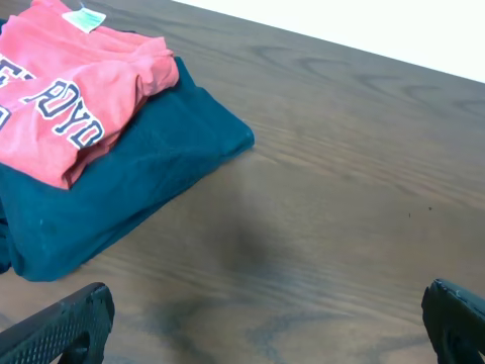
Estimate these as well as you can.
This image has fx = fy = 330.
I'm teleoperating. How do I nudge the gripper in its own frame to get to the orange-red T-shirt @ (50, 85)?
A) 8.2 inches left, then 0.8 inches up, then 9.6 inches forward B) 8.2 inches right, then 0.8 inches up, then 9.6 inches forward
A) 8.2 inches left, then 0.8 inches up, then 9.6 inches forward
